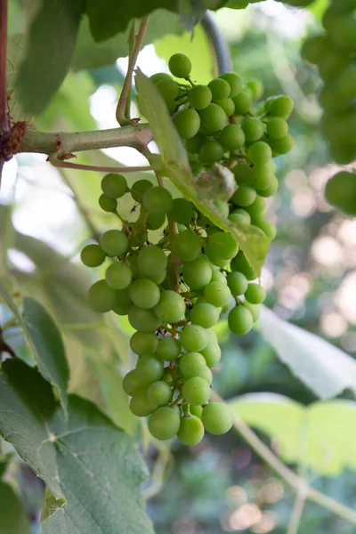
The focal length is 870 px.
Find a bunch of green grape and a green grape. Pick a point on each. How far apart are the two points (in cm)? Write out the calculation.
Bunch of green grape: at (190, 252), depth ≈ 36.6 cm
Green grape: at (101, 296), depth ≈ 37.4 cm
Gap in the image plane ≈ 4.3 cm
Depth gap = 37.4 - 36.6 = 0.8 cm
Total distance = √(gap in the image plane² + depth gap²) = √(4.3² + 0.8²) = 4.4 cm
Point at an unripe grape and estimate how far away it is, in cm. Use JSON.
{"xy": [216, 418], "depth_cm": 38.3}
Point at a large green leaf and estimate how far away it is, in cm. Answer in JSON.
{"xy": [185, 177], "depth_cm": 34.1}
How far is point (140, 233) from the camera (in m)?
0.380
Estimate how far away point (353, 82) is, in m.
0.320
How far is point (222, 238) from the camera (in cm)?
37.3
